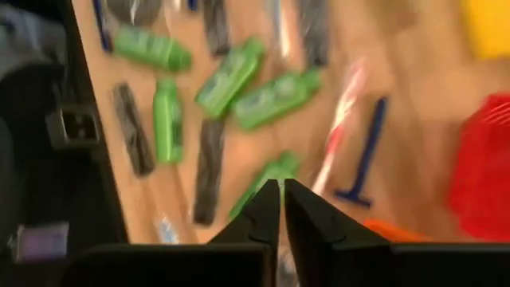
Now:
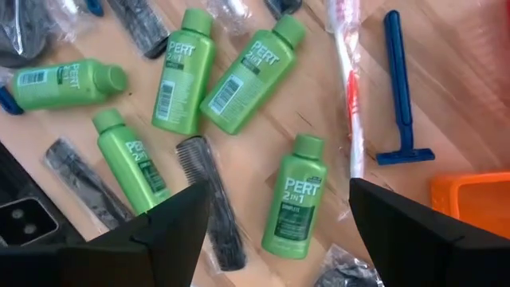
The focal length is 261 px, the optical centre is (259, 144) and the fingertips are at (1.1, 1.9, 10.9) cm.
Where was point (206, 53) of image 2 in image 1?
[249, 71]
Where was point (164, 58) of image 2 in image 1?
[222, 61]
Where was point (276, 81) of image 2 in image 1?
[286, 109]
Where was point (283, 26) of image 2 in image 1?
[308, 76]
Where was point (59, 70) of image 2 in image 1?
[150, 39]
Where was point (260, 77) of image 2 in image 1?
[278, 101]
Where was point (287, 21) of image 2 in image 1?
[312, 73]
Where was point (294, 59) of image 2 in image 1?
[305, 99]
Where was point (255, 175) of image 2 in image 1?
[246, 165]
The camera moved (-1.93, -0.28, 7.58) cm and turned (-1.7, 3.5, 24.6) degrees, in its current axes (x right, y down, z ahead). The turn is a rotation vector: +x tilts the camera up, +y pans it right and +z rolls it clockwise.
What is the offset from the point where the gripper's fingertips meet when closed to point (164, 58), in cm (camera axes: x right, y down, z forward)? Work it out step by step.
Same point in image 1: (222, 61)
Lens distortion: small
Without the rotation = (222, 61) rotated by (1.7, -3.5, -24.6) degrees = (172, 78)
Shift in y = 78 - 58 = 20 px
Pixels from centre = 78 - 144 = -66 px
Depth = (focal length · move down - pixels from centre · move ahead) / shift = (261 · (-0.28) - (-66) · 7.58) / 20 = (-73.08 - (-500.28)) / 20 = 427.2 / 20 = 21.4 cm
Right of the camera = (x - centre x) · depth / focal length = (164 - 259) · 21.4 / 261 = -7.8 cm
Down from the camera = (y - centre y) · depth / focal length = (58 - 144) · 21.4 / 261 = -7.1 cm
Offset = (right, down, depth) - fingertips = (-7.8, -7.1, 21.4) - (1.1, 1.9, 10.9) = (-8.9, -9.0, 10.5) cm
Would the fingertips close on that exact spot? no
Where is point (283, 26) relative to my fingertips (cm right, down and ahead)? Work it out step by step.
Same point in image 1: (308, 76)
Lens distortion: small
Without the rotation = (308, 76) rotated by (1.7, -3.5, -24.6) degrees = (258, 57)
Shift in y = 57 - 26 = 31 px
Pixels from centre = 57 - 144 = -87 px
Depth = (focal length · move down - pixels from centre · move ahead) / shift = (261 · (-0.28) - (-87) · 7.58) / 31 = (-73.08 - (-659.46)) / 31 = 586.38 / 31 = 18.9 cm
Right of the camera = (x - centre x) · depth / focal length = (283 - 259) · 18.9 / 261 = 1.7 cm
Down from the camera = (y - centre y) · depth / focal length = (26 - 144) · 18.9 / 261 = -8.5 cm
Offset = (right, down, depth) - fingertips = (1.7, -8.5, 18.9) - (1.1, 1.9, 10.9) = (0.6, -10.4, 8.0) cm
Would the fingertips close on that exact spot? no
